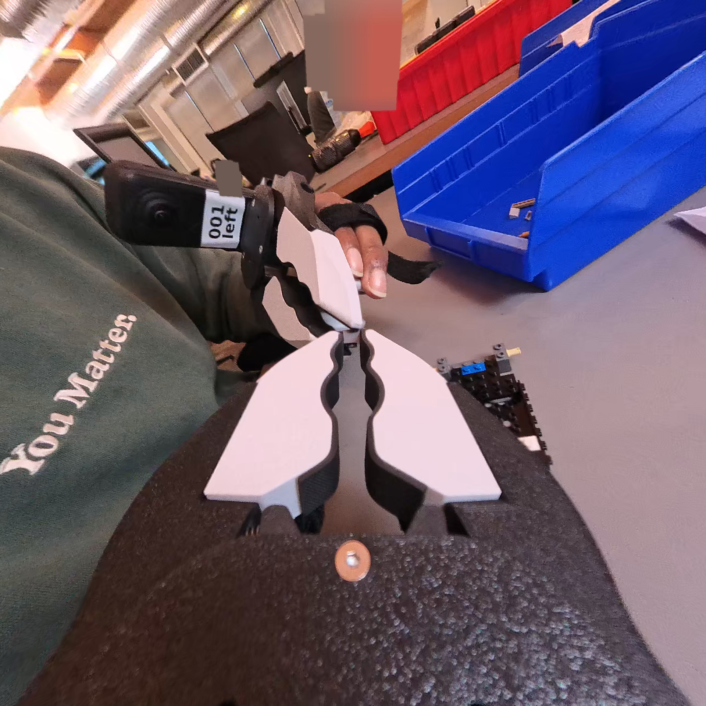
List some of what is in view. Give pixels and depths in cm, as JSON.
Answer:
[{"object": "grey table", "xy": [596, 401], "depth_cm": 16.8}, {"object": "black brick assembly", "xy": [496, 389], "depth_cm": 19.4}]

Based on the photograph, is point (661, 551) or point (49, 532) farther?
point (49, 532)

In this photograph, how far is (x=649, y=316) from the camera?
0.610ft

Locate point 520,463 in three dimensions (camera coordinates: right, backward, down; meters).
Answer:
(0.040, -0.070, 0.026)

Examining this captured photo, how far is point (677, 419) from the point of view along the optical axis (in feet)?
0.474

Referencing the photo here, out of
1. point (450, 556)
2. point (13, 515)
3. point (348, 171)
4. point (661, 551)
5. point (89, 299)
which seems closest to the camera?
point (450, 556)

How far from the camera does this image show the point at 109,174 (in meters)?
0.161

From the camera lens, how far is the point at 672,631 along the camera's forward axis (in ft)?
0.344

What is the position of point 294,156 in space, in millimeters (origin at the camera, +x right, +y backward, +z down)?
(-227, -1152, -764)

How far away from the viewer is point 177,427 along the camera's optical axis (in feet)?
0.770

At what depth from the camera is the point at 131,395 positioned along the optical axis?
0.220m

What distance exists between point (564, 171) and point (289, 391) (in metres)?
0.206

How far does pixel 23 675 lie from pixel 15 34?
4.887 meters

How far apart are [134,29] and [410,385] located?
632.6cm

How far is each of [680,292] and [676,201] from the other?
102 mm

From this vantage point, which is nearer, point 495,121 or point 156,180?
point 156,180

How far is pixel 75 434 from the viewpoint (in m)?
0.187

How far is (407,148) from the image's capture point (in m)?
0.626
